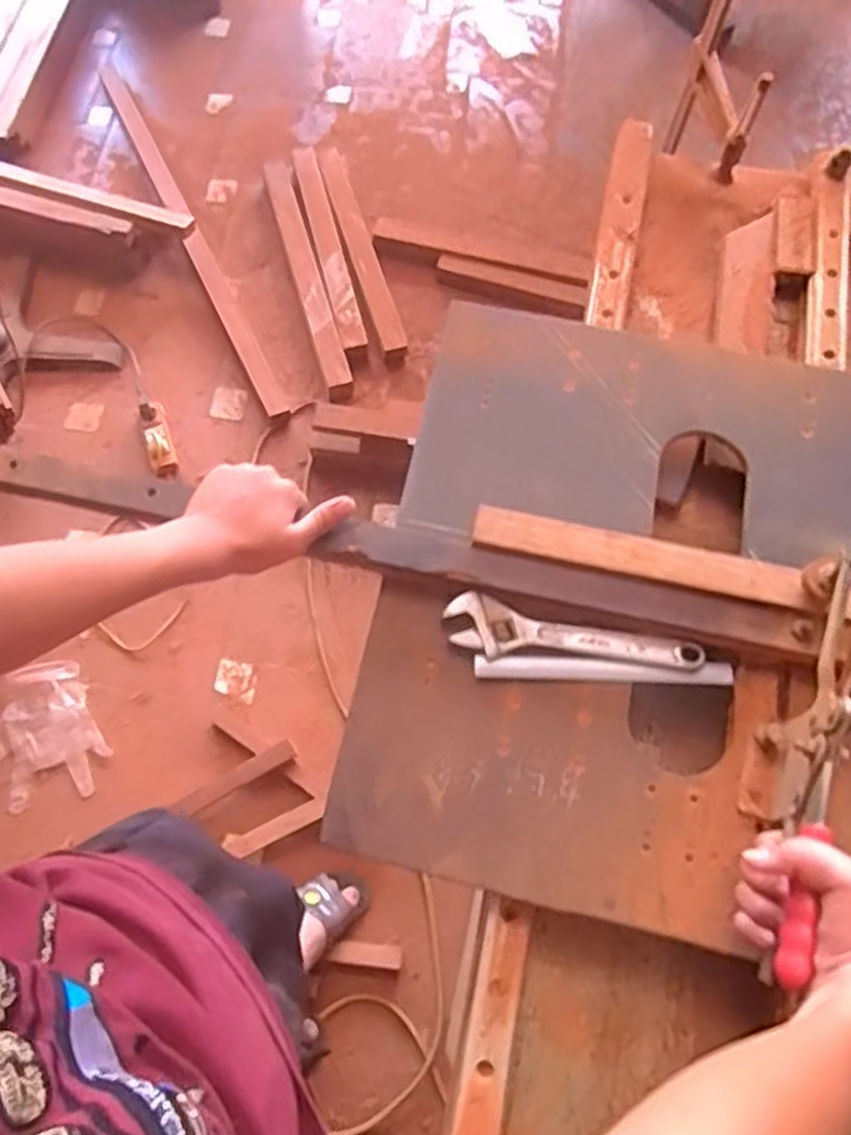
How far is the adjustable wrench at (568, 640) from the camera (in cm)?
62.4
